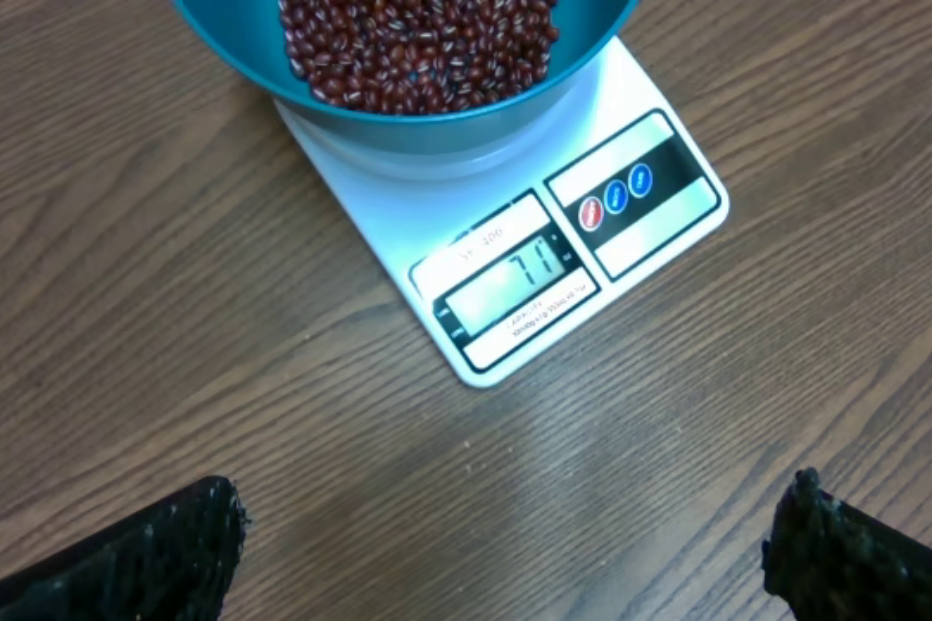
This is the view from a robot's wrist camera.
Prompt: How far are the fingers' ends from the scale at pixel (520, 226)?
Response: 0.169 m

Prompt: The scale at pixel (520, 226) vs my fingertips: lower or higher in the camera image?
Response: higher

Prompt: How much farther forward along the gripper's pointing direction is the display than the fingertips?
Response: 0.161 m

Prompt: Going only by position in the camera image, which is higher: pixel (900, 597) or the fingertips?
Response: the fingertips

